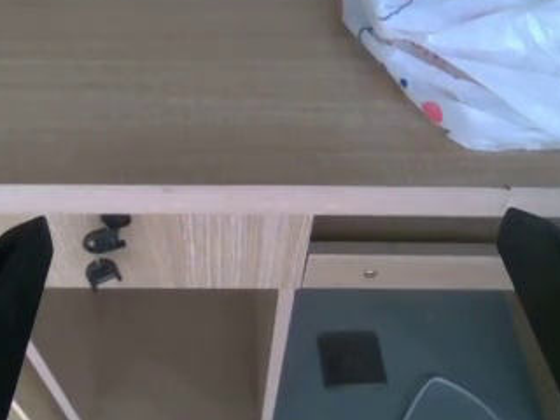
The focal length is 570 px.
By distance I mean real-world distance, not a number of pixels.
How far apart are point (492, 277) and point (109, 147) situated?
0.328m

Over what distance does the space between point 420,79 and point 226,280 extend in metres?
0.212

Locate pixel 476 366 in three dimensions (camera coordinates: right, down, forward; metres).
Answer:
(0.361, 0.292, 1.084)

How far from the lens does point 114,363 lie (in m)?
0.869

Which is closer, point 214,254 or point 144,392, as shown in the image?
point 214,254

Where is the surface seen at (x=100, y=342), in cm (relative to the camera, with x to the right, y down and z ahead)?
(-28.4, 21.0, 87.1)

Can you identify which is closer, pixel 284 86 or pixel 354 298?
pixel 284 86

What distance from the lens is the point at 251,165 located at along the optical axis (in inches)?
15.00

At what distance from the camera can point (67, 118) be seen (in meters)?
0.396

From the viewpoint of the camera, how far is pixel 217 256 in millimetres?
445

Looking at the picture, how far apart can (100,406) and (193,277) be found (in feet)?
1.562

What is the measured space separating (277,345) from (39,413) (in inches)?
14.10

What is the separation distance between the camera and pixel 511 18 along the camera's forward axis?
14.01 inches

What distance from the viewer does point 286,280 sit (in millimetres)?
479

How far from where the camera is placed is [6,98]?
404 mm

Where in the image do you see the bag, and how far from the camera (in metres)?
[534, 37], 0.353 metres

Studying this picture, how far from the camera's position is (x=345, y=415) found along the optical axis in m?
1.001

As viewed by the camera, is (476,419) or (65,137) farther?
(476,419)
